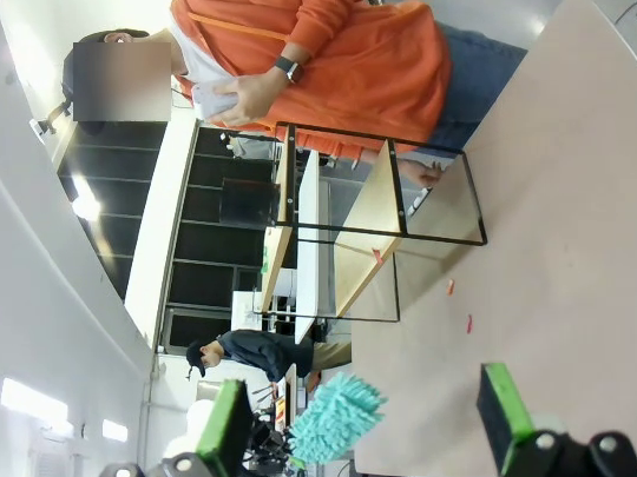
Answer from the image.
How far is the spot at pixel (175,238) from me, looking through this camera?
586.2 cm
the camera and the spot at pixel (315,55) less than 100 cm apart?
yes
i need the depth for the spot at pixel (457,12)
248.1 cm
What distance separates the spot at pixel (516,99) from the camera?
60.8 cm
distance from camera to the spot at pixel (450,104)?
91.3 cm
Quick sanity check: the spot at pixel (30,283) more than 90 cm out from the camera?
yes
